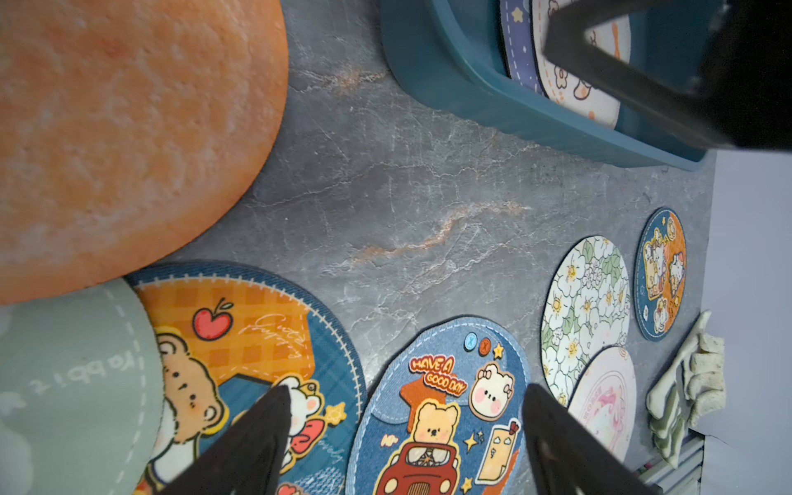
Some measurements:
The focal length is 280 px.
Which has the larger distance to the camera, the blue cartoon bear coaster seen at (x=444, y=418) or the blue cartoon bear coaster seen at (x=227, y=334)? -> I think the blue cartoon bear coaster seen at (x=444, y=418).
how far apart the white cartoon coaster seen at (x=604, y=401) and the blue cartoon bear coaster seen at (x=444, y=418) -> Looks like 24.2 cm.
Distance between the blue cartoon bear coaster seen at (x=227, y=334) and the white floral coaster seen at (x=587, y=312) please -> The distance is about 33.7 cm.
